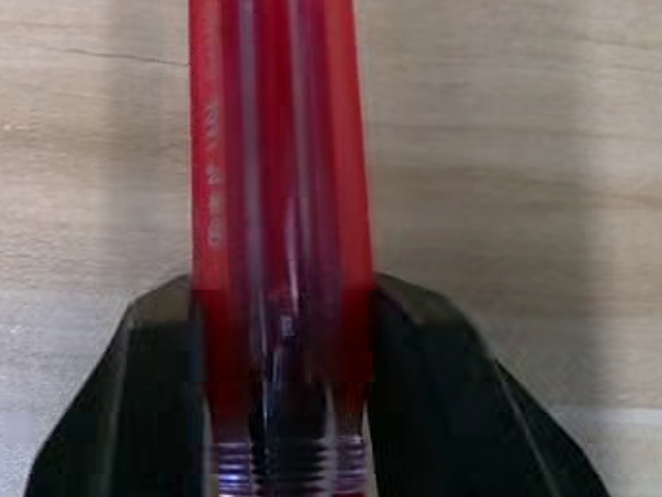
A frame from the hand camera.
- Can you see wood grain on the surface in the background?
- Yes, you can.
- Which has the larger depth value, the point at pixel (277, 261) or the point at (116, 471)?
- the point at pixel (277, 261)
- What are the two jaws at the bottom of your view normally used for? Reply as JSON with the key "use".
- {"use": "gripping and holding objects"}
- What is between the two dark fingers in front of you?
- A long, shiny red object is between the two dark fingers.
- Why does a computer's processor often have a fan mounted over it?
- The fan blows away heat so the processor doesn't get too hot.
